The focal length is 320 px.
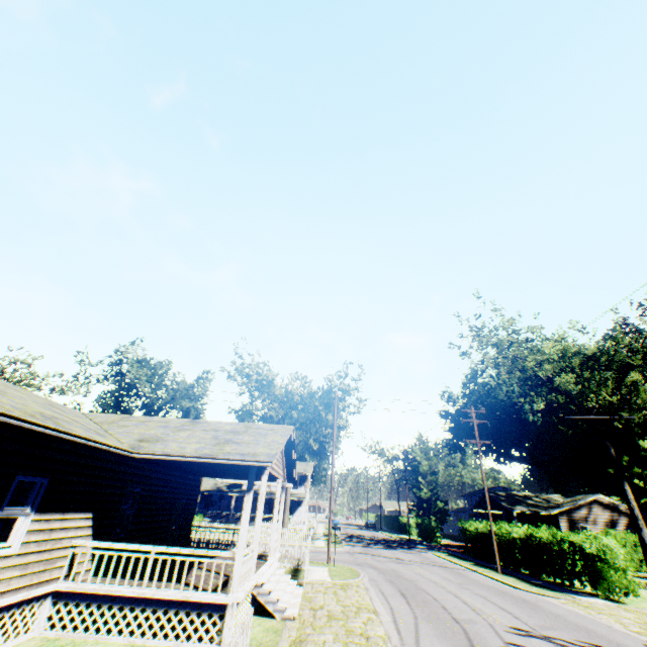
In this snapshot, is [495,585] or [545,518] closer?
[495,585]

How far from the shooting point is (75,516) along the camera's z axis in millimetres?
9461

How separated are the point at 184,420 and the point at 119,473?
14.8 feet

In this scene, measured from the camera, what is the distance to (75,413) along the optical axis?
43.6 ft

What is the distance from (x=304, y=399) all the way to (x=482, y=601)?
92.4 ft

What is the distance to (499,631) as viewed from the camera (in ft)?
36.7

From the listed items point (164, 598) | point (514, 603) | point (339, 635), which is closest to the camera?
point (164, 598)

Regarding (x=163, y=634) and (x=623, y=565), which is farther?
(x=623, y=565)

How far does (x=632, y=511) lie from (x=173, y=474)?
38.4 metres

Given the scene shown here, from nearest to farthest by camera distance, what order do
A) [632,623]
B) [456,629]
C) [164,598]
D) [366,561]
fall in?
[164,598], [456,629], [632,623], [366,561]

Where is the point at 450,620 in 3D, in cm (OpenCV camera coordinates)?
(471, 1101, 1200)

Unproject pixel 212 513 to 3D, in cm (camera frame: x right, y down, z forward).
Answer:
(-1693, 2899, 4947)

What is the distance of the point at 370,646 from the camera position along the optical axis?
29.8ft

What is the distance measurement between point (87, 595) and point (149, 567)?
1.65 metres

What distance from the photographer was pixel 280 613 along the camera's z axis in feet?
35.9

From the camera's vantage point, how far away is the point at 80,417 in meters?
13.0

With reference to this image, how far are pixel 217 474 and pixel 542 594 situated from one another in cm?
1836

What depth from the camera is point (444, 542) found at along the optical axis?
48250 millimetres

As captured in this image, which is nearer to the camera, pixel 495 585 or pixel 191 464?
pixel 191 464

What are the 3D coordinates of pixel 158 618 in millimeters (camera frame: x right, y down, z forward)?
(-5217, 9302, 10211)

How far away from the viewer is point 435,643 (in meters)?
9.69

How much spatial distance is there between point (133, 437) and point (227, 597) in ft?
20.6

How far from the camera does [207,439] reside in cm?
1223
